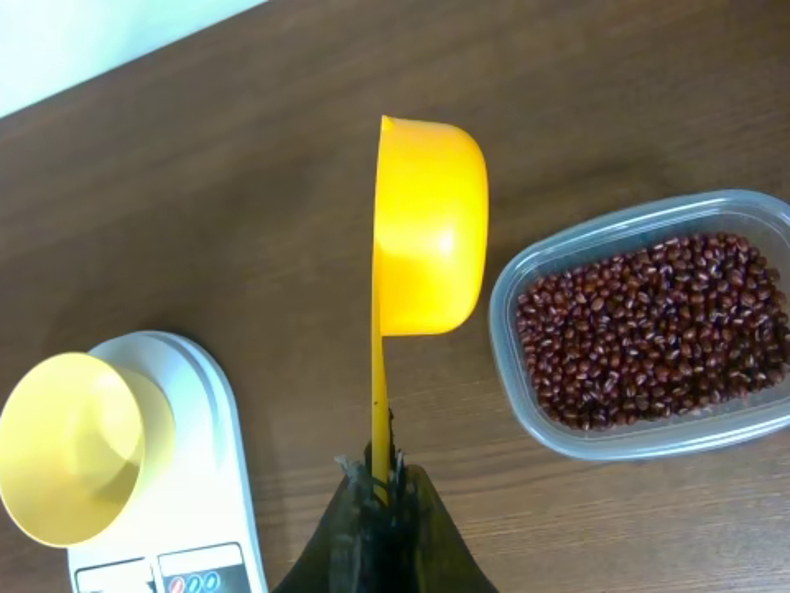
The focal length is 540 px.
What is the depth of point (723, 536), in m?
0.302
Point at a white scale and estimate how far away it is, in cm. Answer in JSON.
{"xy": [178, 544], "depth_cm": 37.1}
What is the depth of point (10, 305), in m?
0.482
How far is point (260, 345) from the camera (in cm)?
40.4
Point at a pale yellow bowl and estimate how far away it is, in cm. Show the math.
Position in the image: (83, 442)
Opposite edges: (17, 386), (132, 501)
Size in the image = √((132 − 17)² + (501 − 386)²) = 163 px
Actual size ≈ 10.9 cm
Distance = focal length × actual size ÷ size in the image = 540 × 10.9 ÷ 163 = 36.1 cm
